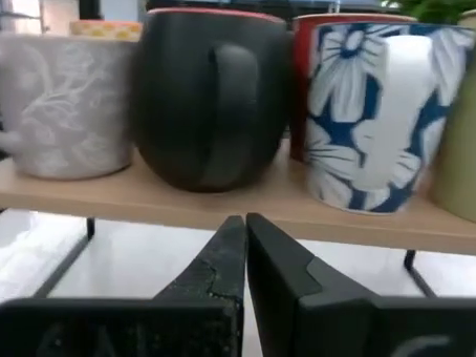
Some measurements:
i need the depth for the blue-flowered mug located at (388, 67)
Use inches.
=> 5.7 in
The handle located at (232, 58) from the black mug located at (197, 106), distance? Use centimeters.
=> 3.2 cm
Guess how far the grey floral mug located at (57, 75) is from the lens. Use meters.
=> 0.189 m
